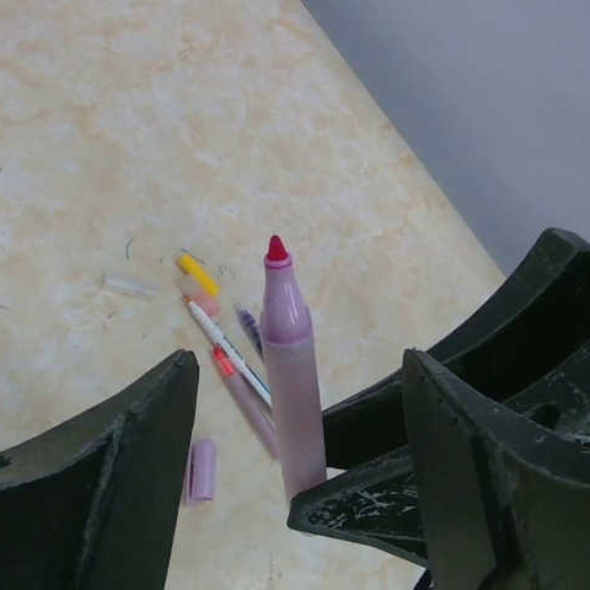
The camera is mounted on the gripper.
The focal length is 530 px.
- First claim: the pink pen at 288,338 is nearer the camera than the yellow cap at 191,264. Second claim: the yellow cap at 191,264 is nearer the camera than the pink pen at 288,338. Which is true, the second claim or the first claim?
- the first claim
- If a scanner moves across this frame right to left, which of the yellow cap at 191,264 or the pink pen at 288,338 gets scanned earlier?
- the pink pen
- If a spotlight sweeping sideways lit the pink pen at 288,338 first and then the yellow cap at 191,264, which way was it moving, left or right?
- left
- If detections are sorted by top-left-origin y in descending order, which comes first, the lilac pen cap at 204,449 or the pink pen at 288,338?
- the lilac pen cap
